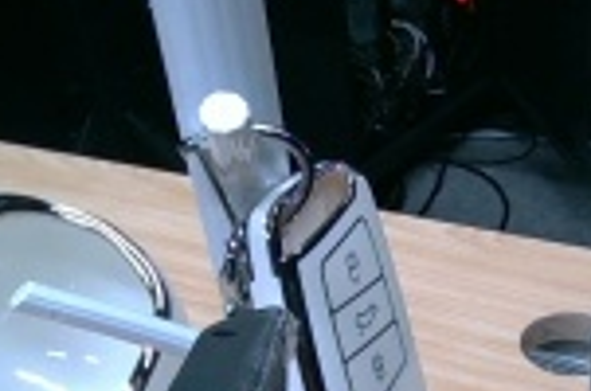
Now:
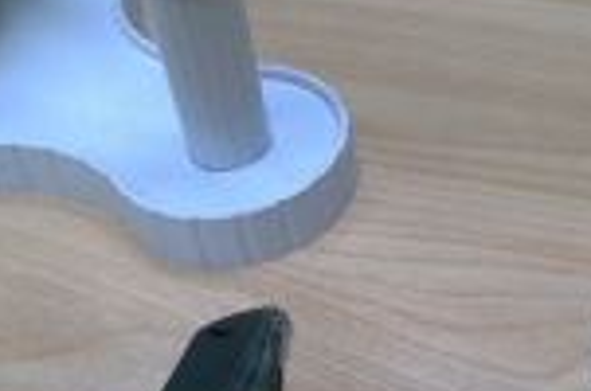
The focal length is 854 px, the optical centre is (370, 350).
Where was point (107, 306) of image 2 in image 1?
out of view
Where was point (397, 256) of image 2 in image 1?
out of view
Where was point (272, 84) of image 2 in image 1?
out of view
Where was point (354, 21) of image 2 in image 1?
out of view
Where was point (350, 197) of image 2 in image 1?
out of view
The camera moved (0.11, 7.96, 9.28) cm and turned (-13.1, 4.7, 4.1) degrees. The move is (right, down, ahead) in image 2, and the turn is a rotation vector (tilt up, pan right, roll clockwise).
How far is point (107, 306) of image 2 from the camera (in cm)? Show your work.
Match in image 1: out of view, so can't triangulate
Depth: about 19.2 cm
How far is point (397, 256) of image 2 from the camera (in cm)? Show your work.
Match in image 1: out of view, so can't triangulate
Depth: about 19.4 cm
